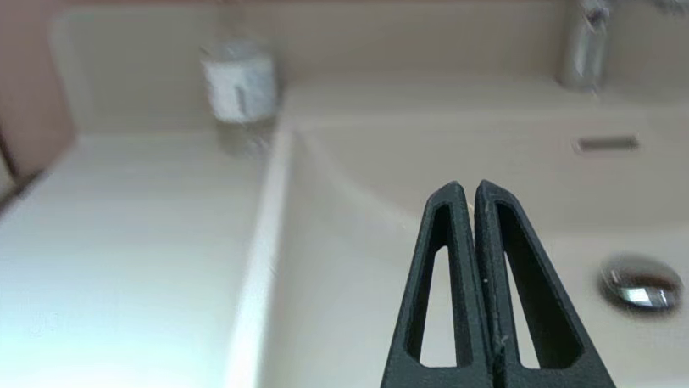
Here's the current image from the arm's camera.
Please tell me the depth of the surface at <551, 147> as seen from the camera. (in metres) 0.509 metres
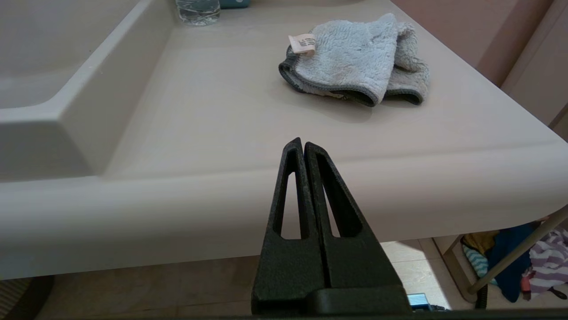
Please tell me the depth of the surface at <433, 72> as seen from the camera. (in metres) 0.323 metres
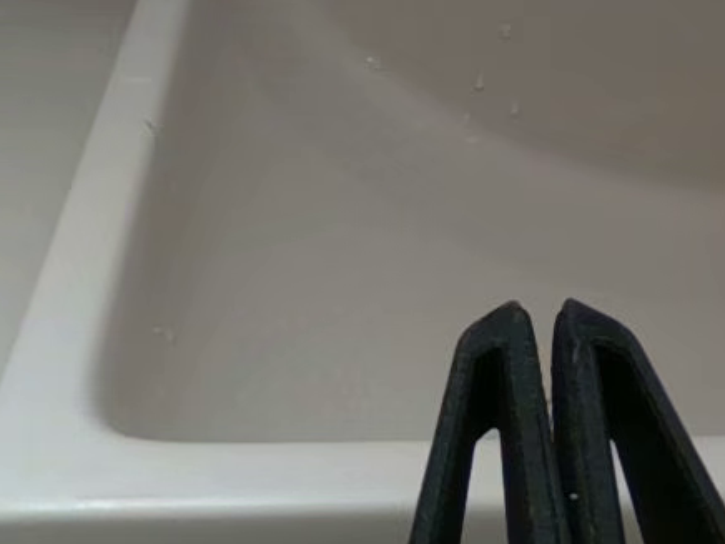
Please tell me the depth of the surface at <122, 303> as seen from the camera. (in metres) 0.214 metres
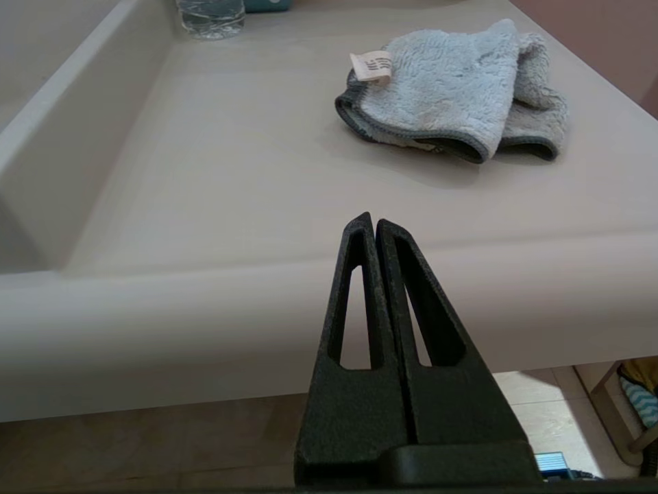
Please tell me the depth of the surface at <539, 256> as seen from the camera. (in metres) 0.212 metres
